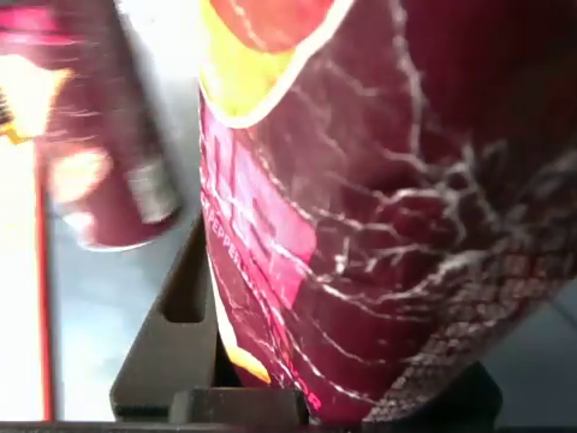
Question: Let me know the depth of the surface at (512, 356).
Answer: About 9.5 in from the camera.

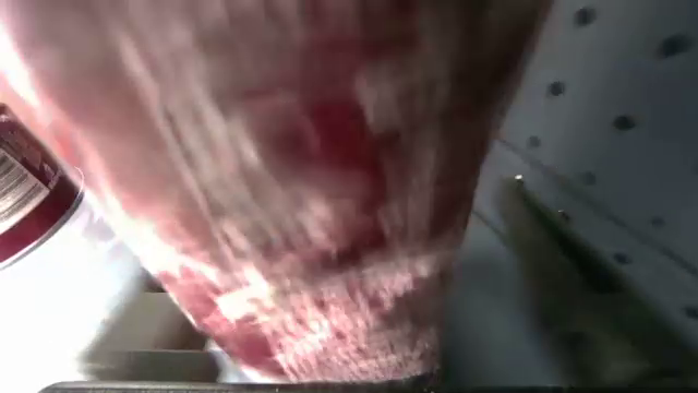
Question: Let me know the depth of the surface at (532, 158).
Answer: About 5.8 in from the camera.

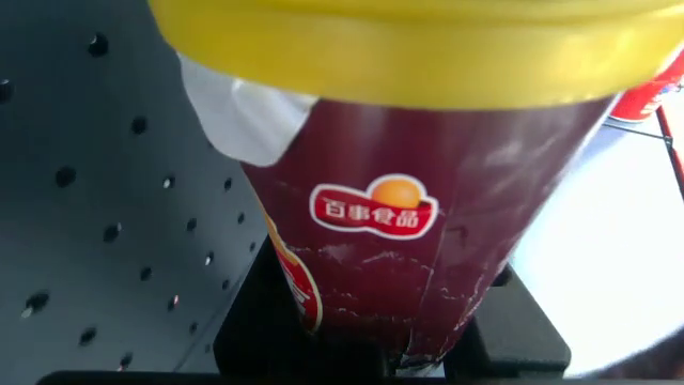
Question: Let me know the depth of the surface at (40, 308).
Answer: About 3.4 in from the camera.

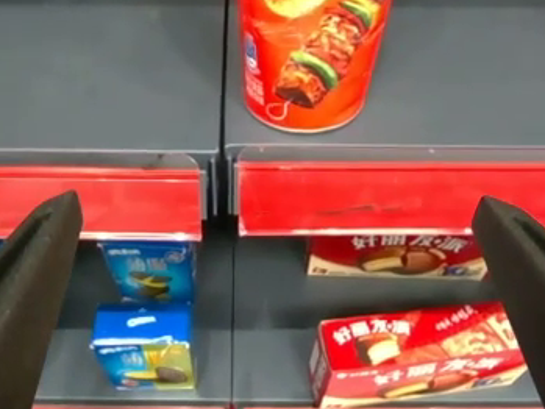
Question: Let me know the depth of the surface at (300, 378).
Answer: About 22.3 in from the camera.

